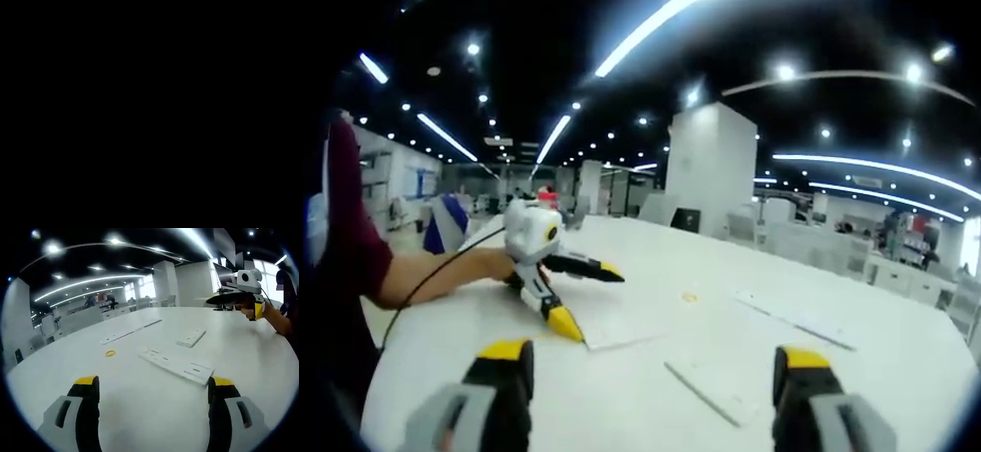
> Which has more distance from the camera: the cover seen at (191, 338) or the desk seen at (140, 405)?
The cover
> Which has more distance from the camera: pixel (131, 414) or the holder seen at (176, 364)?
The holder seen at (176, 364)
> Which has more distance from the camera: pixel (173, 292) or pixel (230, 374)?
Pixel (173, 292)
